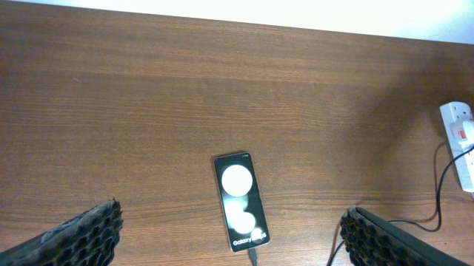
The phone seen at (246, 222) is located 35.3 cm from the end effector's fingertips.
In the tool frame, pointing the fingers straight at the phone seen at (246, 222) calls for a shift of 1.6 cm right and 25.6 cm down.
